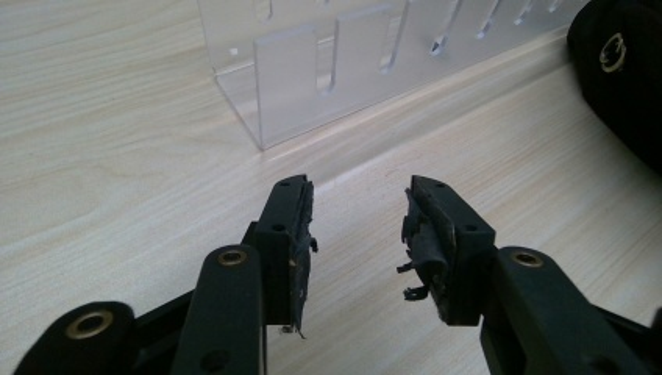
How distant is the surface at (288, 341) from the black cap near (620, 77)? Measure in centimeters. Roughly is fine. 25 cm
depth from camera for the small gold emblem near (612, 52)
Measure in centimeters. Roughly is fine. 22 cm
Guess how far the worktop near (117, 141) is from the lens. Measure in centimeters. Roughly is fine. 18 cm
Depth estimate for the black cap near (620, 77), please. Measure in centimeters. Roughly is fine. 21 cm
Where along the depth axis is the surface at (525, 297), counting from the camera? Measure in centimeters. Roughly is fine. 6 cm
At what distance from the camera does the surface at (366, 319) appear? Measure in centimeters. Roughly is fine. 15 cm
quick check: the surface at (267, 157) or the surface at (35, 328) closer to cam? The surface at (35, 328)
